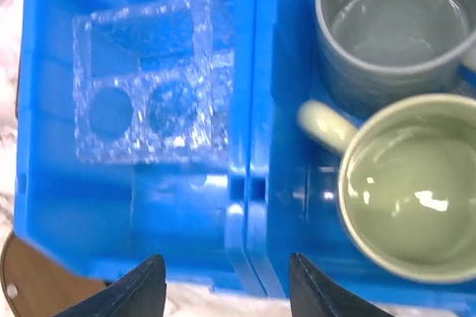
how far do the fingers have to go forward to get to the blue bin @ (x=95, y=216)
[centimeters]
around 10.7 cm
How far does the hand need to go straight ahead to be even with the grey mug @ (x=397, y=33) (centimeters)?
around 19.0 cm
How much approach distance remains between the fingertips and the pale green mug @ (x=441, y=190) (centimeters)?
around 8.7 cm
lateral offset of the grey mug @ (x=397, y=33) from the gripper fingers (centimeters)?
11.7 cm to the right
